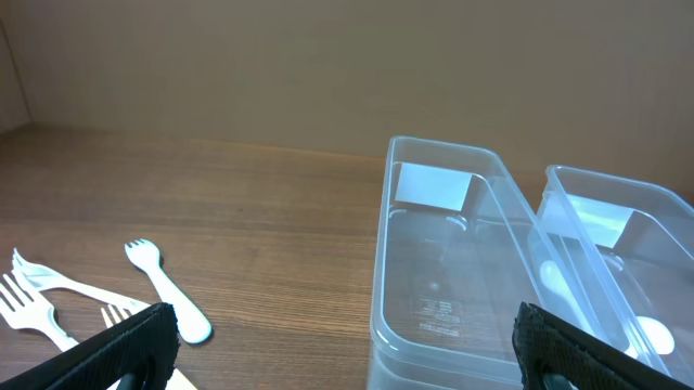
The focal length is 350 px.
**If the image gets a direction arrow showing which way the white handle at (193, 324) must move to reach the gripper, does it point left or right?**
right

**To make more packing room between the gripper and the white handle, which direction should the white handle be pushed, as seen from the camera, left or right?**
left

